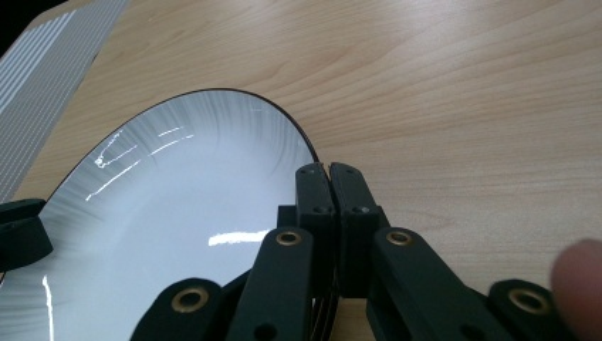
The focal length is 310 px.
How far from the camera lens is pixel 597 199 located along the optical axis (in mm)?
121

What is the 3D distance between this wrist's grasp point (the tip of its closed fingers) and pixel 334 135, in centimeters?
7.9

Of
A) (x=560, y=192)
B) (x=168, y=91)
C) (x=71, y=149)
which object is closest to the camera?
(x=560, y=192)

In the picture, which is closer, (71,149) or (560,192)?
(560,192)

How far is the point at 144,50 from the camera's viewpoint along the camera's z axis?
1.128ft

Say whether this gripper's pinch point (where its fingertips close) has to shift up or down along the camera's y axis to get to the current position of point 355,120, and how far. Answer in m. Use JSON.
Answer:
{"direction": "up", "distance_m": 0.039}

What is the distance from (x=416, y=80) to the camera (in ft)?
0.59

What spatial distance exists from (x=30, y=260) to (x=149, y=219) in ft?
0.20

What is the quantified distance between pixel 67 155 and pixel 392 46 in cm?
31.1

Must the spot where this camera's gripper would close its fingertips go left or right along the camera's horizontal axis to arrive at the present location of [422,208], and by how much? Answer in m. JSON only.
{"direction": "right", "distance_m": 0.049}

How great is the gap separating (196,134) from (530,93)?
0.585 feet

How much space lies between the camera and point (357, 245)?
0.253 ft

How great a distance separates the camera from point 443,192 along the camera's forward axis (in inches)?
5.71

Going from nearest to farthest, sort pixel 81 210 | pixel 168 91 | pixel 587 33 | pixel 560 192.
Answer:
pixel 560 192, pixel 587 33, pixel 81 210, pixel 168 91

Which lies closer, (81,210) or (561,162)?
(561,162)

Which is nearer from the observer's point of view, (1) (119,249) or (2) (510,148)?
(2) (510,148)

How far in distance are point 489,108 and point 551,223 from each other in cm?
6.2

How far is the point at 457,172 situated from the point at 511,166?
0.02 meters

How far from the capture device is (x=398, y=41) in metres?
0.20

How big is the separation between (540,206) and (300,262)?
11.9 cm

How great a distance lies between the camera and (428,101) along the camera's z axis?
0.17m

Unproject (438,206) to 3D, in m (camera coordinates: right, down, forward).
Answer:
(0.064, 0.016, 0.143)

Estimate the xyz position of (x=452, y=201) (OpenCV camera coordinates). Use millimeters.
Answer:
(70, 14, 142)

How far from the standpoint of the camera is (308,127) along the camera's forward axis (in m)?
0.20

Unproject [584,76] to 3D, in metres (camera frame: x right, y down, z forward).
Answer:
(0.135, -0.045, 0.145)

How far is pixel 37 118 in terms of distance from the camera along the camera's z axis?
1.213 feet

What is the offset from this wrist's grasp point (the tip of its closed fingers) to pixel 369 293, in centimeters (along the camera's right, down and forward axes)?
(0.9, 2.3, -3.4)
